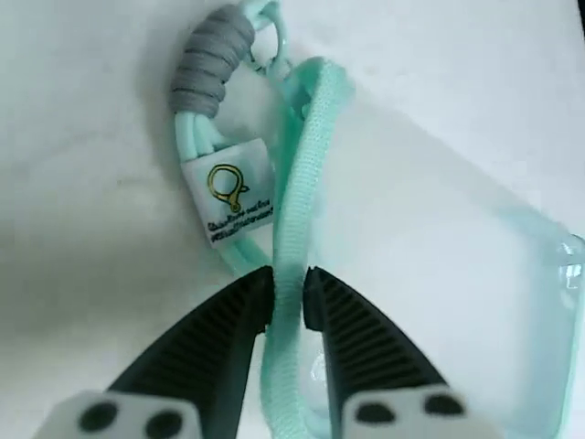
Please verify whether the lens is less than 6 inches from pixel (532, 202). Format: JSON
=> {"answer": false}
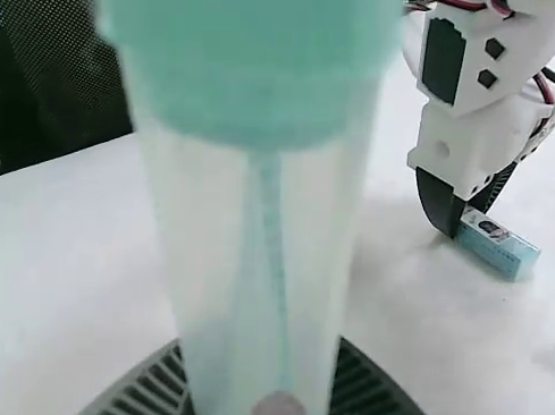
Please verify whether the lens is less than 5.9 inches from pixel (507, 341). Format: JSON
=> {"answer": false}
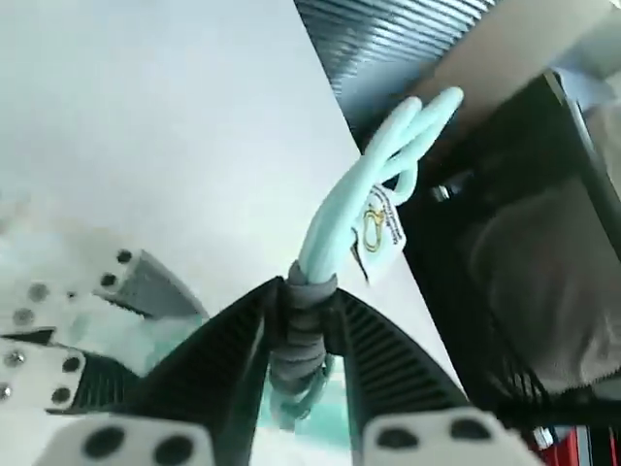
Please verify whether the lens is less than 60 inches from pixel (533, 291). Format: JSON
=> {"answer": true}
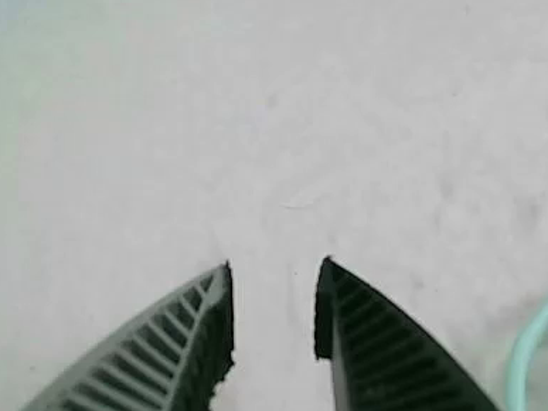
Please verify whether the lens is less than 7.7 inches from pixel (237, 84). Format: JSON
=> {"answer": false}
